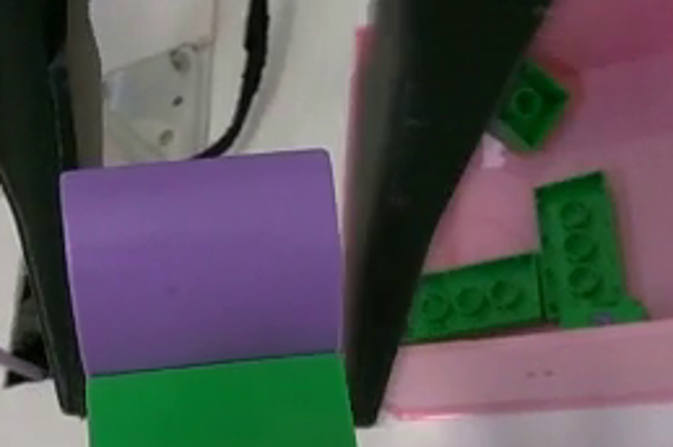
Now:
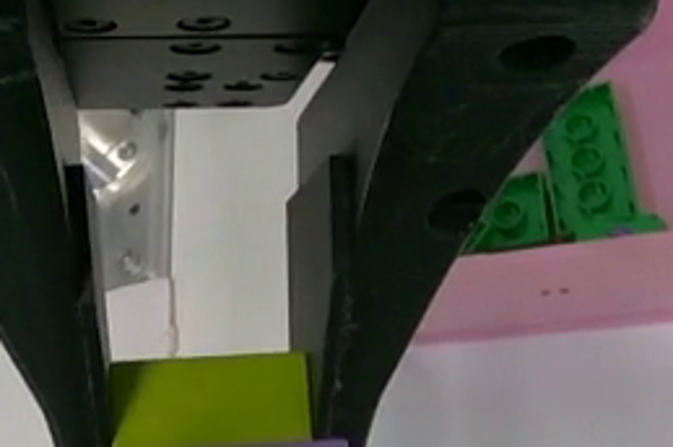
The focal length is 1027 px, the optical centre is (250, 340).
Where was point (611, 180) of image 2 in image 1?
[601, 265]
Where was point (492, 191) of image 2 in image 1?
moved
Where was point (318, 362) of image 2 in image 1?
moved
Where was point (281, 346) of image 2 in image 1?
hidden
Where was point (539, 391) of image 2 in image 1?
out of view
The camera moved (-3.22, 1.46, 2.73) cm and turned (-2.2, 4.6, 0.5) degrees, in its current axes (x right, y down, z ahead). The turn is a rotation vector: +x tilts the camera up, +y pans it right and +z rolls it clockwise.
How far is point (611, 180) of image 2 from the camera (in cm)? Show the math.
Same point in image 1: (601, 265)
Lens distortion: small
Without the rotation = (601, 265) rotated by (2.2, -4.6, -0.5) degrees = (511, 225)
Parallax in x = 511 - 611 = -100 px
Pixels from centre = 511 - 250 = 261 px
Depth = (focal length × move right - pixels from centre × move ahead) / parallax = (1027 × (-3.22) - 261 × 2.73) / (-100) = (-3306.94 - 712.53) / (-100) = -4019.47 / (-100) = 40.2 cm
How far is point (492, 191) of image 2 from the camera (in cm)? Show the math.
Same point in image 1: it moved, so can't triangulate
Depth ≈ 12.9 cm
